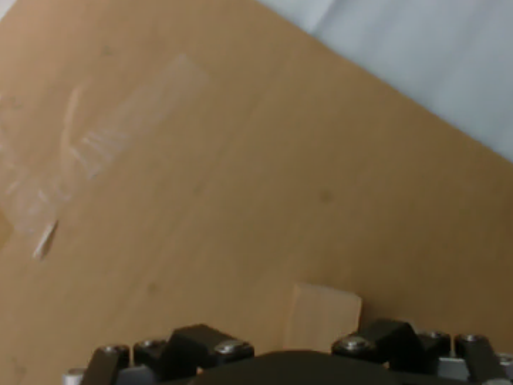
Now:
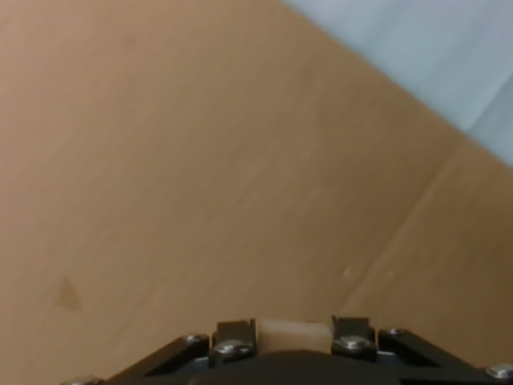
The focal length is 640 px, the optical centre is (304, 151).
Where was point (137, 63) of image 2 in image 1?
[334, 219]
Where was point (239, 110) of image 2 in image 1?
[442, 259]
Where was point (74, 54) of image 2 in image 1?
[271, 216]
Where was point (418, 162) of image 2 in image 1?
out of view
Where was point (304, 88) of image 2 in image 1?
[506, 230]
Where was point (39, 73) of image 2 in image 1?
[237, 238]
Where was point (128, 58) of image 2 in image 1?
[325, 215]
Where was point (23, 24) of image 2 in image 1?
[216, 189]
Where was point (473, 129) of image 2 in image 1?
out of view
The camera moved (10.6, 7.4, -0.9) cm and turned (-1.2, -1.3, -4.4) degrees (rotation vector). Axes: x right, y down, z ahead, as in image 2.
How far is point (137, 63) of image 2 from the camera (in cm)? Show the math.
In image 1: (334, 219)
Lens distortion: small
Corrected for the turn = (334, 219) rotated by (1.2, 1.3, 4.4) degrees = (344, 208)
Disparity in x = 344 - 137 = 207 px
Pixels from centre = 344 - 304 = 40 px
Depth = (focal length * move right - pixels from centre * move ahead) / disparity = (640 * 10.6 - 40 * (-0.9)) / 207 = (6784 - (-36)) / 207 = 6820 / 207 = 32.9 cm
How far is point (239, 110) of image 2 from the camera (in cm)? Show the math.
In image 1: (442, 259)
Lens distortion: small
Corrected for the turn = (442, 259) rotated by (1.2, 1.3, 4.4) degrees = (449, 257)
Disparity in x = 449 - 239 = 210 px
Pixels from centre = 449 - 304 = 145 px
Depth = (focal length * move right - pixels from centre * move ahead) / disparity = (640 * 10.6 - 145 * (-0.9)) / 210 = (6784 - (-130.5)) / 210 = 6914.5 / 210 = 32.9 cm
